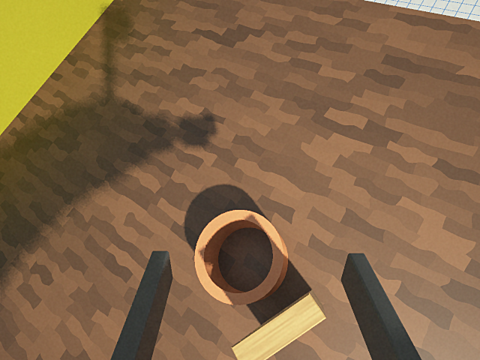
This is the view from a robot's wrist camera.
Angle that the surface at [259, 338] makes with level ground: 0 degrees
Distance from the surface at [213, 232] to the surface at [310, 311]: 146 mm
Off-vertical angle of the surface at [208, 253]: 0 degrees
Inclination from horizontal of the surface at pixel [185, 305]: 0 degrees
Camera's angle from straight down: 25 degrees
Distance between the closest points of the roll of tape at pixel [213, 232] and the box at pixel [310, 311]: 20 mm
